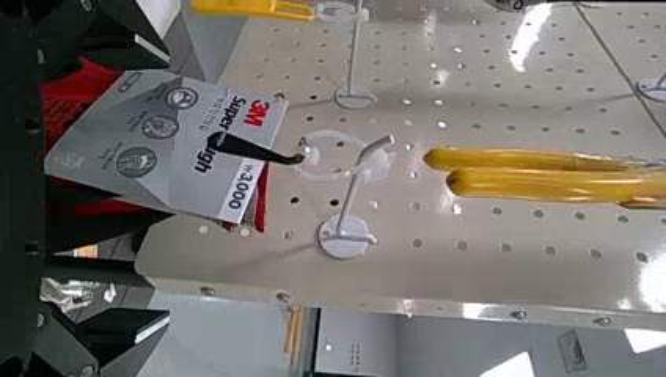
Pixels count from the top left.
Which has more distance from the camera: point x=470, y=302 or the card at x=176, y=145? Farther: point x=470, y=302
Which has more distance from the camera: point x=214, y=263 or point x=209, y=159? Farther: point x=214, y=263
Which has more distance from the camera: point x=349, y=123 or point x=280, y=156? Farther: point x=349, y=123
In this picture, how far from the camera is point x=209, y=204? 5.5 in or so.
